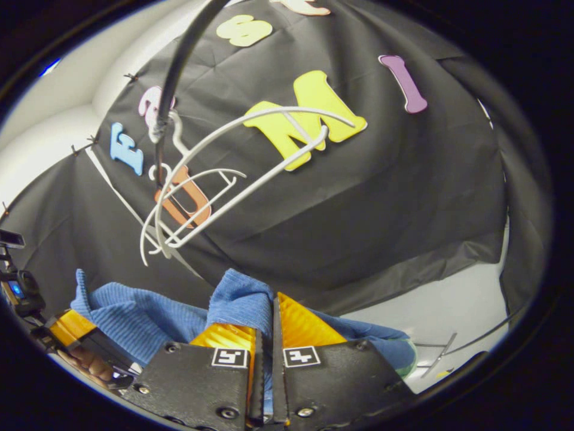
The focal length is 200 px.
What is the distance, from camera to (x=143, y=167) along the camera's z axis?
702mm

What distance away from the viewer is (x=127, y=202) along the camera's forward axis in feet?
2.674

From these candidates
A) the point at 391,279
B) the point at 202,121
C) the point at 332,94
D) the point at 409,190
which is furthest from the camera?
the point at 391,279

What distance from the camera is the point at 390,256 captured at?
3.054 ft

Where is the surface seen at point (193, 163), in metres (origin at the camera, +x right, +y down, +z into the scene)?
(-0.373, -0.245, 0.684)

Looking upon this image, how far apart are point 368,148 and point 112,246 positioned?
115.8 centimetres

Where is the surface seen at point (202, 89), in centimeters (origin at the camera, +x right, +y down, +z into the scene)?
(-29.3, -53.6, 51.2)

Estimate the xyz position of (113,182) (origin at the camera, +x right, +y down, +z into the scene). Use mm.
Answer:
(-996, -229, 756)

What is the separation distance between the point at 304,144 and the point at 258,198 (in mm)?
292

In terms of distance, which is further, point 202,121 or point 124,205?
point 124,205

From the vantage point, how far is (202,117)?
57.5 centimetres

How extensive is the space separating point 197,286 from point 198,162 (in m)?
0.740

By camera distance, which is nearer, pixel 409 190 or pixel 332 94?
pixel 332 94

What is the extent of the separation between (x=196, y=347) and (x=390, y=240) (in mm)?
957

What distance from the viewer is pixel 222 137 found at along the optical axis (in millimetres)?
617

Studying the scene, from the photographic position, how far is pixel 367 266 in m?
0.962

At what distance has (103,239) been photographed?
561 millimetres

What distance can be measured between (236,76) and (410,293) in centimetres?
153.5

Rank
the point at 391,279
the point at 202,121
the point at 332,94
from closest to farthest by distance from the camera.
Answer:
the point at 332,94
the point at 202,121
the point at 391,279

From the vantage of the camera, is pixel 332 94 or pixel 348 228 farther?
pixel 348 228

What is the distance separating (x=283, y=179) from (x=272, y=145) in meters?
0.145

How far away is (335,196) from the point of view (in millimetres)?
702

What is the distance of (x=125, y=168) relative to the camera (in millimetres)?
706
